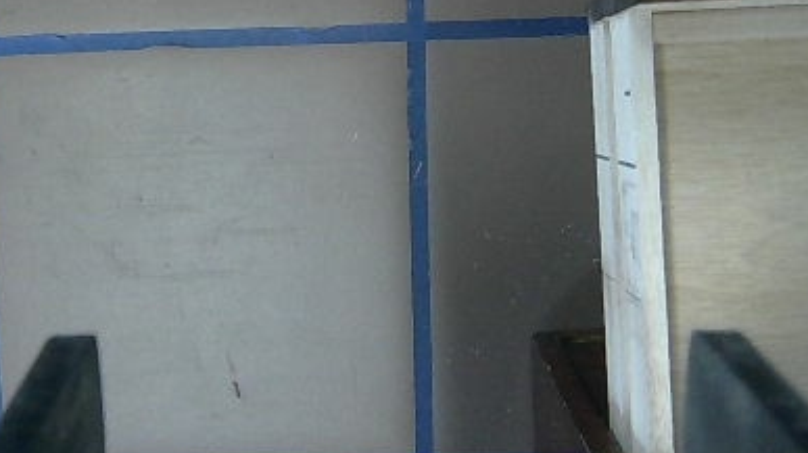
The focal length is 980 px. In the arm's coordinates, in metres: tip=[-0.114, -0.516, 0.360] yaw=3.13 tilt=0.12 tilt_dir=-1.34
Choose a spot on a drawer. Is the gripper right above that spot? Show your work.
Drawer: pixel (788, 236)
Spot straight below the gripper: (381, 117)
Gap right in the image ≈ 0.159 m
Gap up in the image ≈ -0.036 m
Image right, in the arm's axes = (cos(yaw), sin(yaw)) = (cos(3.13), sin(3.13)) = (-1.000, 0.012)
Image up, in the arm's axes = (-sin(yaw), cos(yaw)) = (-0.012, -1.000)
Move = gap right × image right + gap up × image up = 0.159 × (-1.000, 0.012) + (-0.036) × (-0.012, -1.000) = (-0.159, 0.038) m
New position = tip + move = (-0.114, -0.516) + (-0.159, 0.038) = (-0.273, -0.478) m
Distance to move = √((-0.159)² + 0.038²) = 0.163 m
Lined up (within 0.02 m)? 0.163 ≥ 0.02, so no
